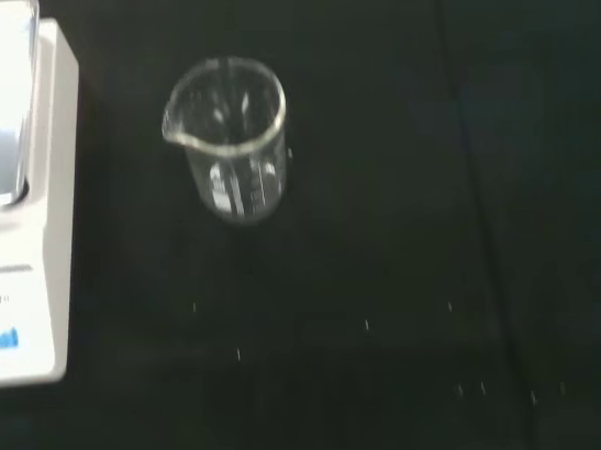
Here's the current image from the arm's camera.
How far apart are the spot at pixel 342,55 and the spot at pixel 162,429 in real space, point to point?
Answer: 30.8 centimetres.
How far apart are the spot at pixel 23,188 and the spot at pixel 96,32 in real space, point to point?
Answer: 18.9 centimetres.
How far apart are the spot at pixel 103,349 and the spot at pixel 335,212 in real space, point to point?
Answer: 18.0 centimetres.
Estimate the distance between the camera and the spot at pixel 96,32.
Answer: 54.0 centimetres.
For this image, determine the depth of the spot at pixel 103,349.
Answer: 43.6 centimetres.
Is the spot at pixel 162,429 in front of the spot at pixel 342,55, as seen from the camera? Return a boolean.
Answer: True
